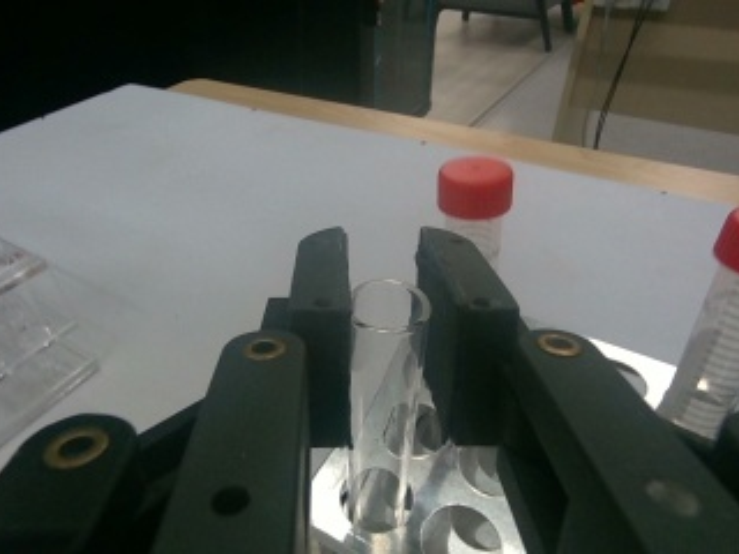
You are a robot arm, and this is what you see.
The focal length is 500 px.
Input: Which of the two, the surface at (486, 95) or the surface at (668, 84), is further from the camera?
Output: The surface at (486, 95) is the more distant one.
Input: Please tell me the depth of the surface at (183, 38) as seen from the camera.
Output: It's 138 centimeters away.
Input: Distance of the surface at (248, 370) from the lens?
Output: The depth is 7 centimeters.
Input: Say the depth of the surface at (509, 285).
Output: Roughly 31 centimeters from the viewpoint.
Input: please estimate depth for the surface at (192, 282)
Output: I'd say 31 centimeters.
